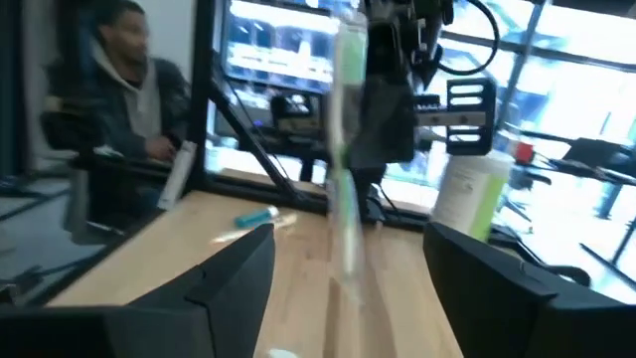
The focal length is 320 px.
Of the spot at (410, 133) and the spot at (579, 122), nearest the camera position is the spot at (410, 133).
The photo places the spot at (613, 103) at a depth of 3.4 metres.
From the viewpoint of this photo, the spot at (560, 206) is 3.7 metres away.
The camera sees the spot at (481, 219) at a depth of 0.6 metres.
